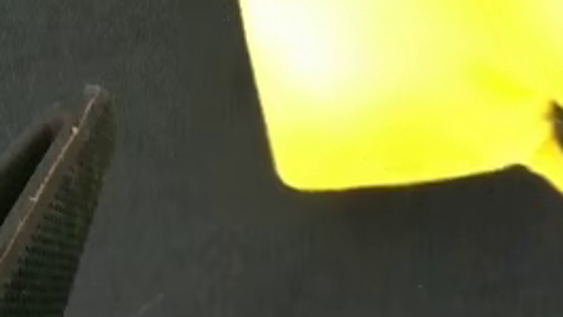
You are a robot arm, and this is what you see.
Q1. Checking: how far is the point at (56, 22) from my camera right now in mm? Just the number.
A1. 238

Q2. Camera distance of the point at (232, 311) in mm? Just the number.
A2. 289

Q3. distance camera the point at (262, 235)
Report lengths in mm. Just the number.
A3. 275

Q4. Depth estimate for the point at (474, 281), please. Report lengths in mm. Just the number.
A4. 290

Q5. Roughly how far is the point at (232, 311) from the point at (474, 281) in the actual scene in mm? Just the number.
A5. 104

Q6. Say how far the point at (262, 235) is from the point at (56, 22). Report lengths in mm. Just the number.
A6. 110

